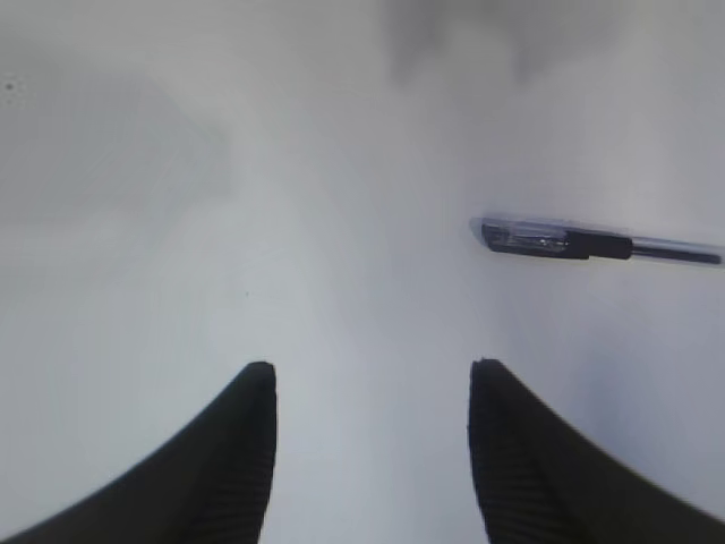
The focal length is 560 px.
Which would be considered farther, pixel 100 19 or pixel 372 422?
pixel 372 422

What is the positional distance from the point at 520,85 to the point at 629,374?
147 mm

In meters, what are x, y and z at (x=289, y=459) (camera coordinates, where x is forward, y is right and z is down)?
(0.278, -0.037, 0.102)

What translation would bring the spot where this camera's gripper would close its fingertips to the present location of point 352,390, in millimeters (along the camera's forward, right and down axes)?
(149, -7, 35)

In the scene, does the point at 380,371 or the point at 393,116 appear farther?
the point at 380,371

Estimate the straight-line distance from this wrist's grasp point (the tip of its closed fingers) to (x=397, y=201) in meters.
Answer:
0.14

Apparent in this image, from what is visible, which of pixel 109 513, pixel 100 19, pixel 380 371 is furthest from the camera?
pixel 380 371

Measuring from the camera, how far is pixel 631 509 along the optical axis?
6.7 cm

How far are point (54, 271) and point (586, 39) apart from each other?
253mm

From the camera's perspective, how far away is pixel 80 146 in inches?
9.49

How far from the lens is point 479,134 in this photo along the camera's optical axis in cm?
24.3

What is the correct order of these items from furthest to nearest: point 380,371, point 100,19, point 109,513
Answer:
point 380,371, point 100,19, point 109,513

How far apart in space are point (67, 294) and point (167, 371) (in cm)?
5.7

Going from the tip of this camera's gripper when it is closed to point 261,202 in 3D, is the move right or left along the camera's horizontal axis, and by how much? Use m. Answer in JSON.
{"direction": "left", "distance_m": 0.048}

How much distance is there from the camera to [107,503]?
0.07 m

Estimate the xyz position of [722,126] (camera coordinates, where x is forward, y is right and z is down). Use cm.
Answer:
(24.5, 15.6, -5.5)

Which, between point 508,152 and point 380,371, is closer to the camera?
point 508,152

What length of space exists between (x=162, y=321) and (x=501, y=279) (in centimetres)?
15.8

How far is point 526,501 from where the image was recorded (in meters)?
0.08

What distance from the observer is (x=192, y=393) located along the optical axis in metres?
0.27

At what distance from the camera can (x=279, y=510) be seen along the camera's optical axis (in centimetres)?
28.4

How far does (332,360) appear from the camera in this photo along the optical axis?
0.874ft

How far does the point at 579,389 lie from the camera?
10.71 inches

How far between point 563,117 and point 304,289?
138 mm

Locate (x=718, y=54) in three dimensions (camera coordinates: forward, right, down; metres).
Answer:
(0.238, 0.151, -0.084)

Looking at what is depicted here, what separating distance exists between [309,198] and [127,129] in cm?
8.2

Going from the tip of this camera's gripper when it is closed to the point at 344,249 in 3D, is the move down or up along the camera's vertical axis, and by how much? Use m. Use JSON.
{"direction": "up", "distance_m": 0.033}
